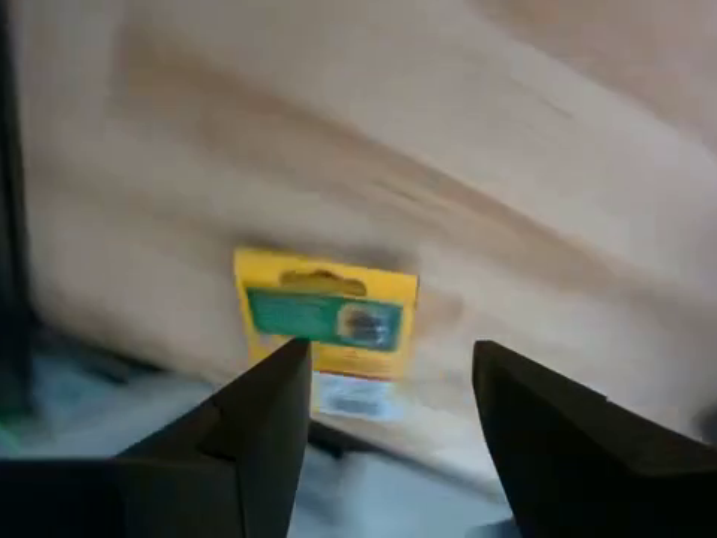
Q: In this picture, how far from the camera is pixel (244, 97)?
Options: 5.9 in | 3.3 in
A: 5.9 in
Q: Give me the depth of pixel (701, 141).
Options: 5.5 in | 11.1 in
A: 5.5 in
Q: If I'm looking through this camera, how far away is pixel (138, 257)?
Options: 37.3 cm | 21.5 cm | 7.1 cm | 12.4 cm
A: 21.5 cm
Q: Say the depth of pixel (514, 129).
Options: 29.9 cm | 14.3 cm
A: 14.3 cm
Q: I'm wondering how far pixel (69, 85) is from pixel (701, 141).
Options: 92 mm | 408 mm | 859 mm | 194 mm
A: 194 mm
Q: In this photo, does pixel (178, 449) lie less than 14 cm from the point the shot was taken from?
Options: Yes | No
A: Yes
